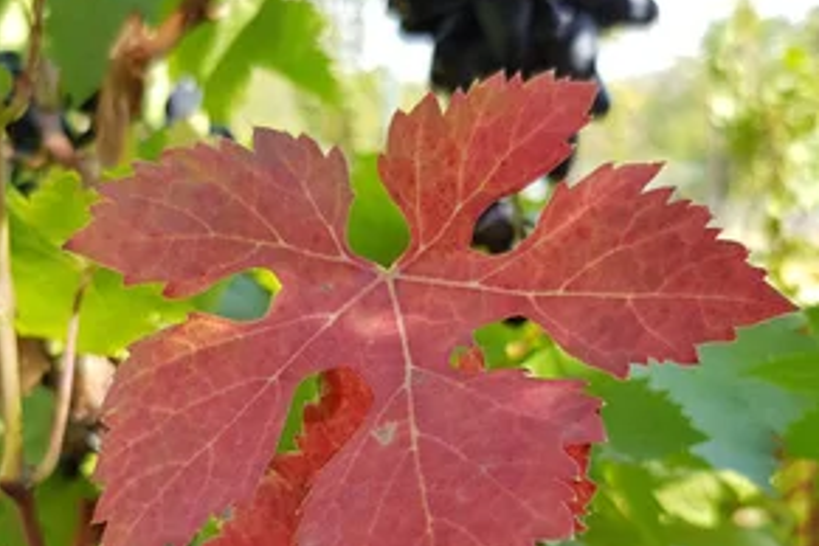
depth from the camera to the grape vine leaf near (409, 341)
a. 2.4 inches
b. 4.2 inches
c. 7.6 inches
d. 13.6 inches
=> d. 13.6 inches
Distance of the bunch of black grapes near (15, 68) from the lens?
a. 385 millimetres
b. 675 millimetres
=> b. 675 millimetres
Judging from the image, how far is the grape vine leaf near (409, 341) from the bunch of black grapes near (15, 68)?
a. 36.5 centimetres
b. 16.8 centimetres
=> a. 36.5 centimetres
